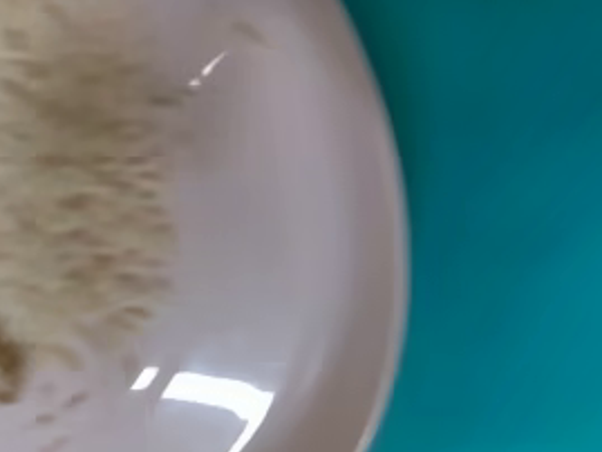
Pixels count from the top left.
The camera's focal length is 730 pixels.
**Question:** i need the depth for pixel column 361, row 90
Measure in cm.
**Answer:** The camera is 13 centimeters from pixel column 361, row 90.

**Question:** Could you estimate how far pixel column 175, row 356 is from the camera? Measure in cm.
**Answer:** That's 15 centimeters.

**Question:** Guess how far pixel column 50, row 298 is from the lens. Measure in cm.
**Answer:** I'd estimate 14 centimeters.

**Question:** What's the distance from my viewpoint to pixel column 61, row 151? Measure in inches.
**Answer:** It's roughly 5 inches from the lens.

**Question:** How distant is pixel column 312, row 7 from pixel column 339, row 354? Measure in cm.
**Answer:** 7 centimeters

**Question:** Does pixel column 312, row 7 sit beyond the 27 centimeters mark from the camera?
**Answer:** no

